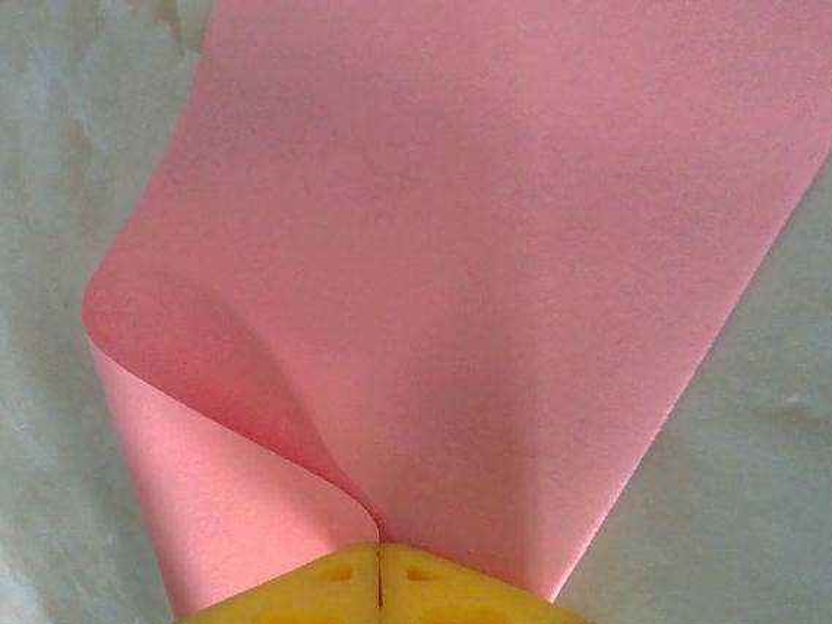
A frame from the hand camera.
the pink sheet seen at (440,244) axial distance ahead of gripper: 1.3 centimetres
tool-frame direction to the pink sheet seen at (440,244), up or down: up
